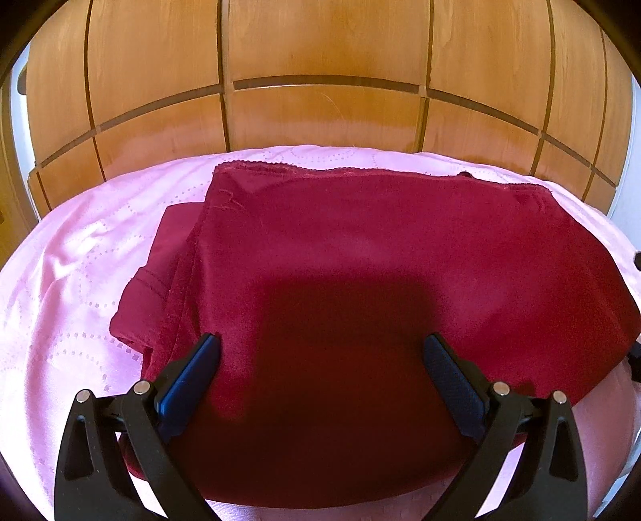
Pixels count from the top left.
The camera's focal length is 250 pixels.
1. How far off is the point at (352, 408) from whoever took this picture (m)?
Close to 0.092 m.
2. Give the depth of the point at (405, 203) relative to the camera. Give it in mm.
183 mm from the camera.
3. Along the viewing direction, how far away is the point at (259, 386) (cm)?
Maybe 9.8 cm.
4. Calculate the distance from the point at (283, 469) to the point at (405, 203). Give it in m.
Close to 0.190 m.
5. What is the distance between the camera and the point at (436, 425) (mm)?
Approximately 83 mm.
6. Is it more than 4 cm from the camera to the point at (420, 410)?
Yes.
